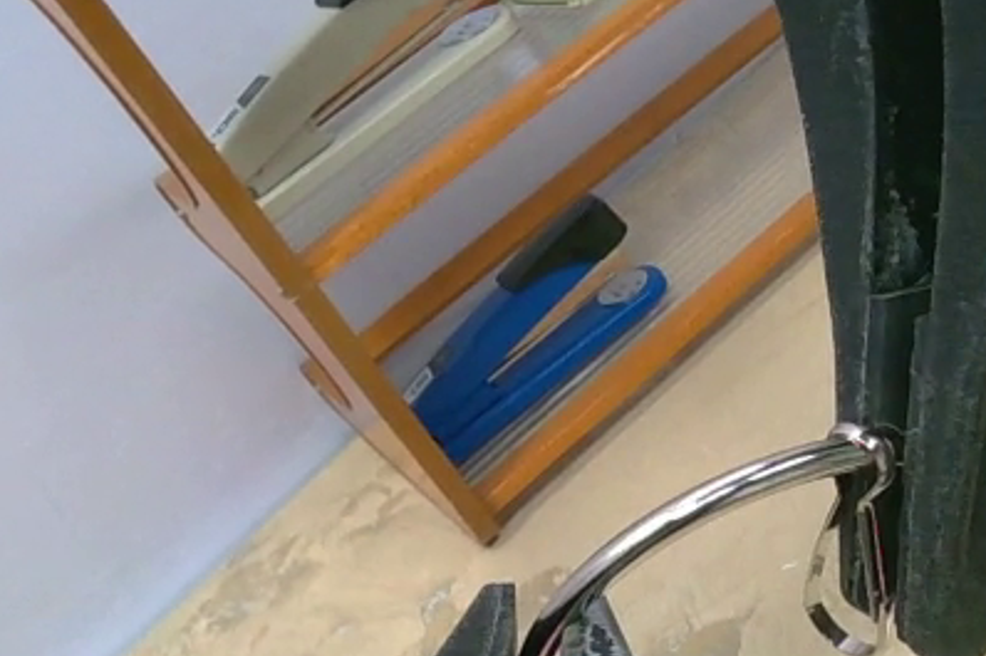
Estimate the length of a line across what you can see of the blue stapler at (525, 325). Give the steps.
Actual span ≈ 5.7 cm
Edges: (495, 289), (569, 379)
Apparent span = √((569 - 495)² + (379 - 289)²) = 117 px
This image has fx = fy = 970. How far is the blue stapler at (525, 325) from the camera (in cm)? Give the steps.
Distance from the camera = focal length · actual span / apparent span = 970 · 5.7 / 117 = 47.3 cm
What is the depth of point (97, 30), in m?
0.265
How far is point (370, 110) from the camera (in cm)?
40.1
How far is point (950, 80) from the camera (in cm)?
9.1
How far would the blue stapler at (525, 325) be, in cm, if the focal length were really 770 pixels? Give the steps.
Distance from the camera = focal length · actual span / apparent span = 770 · 5.7 / 117 = 37.5 cm
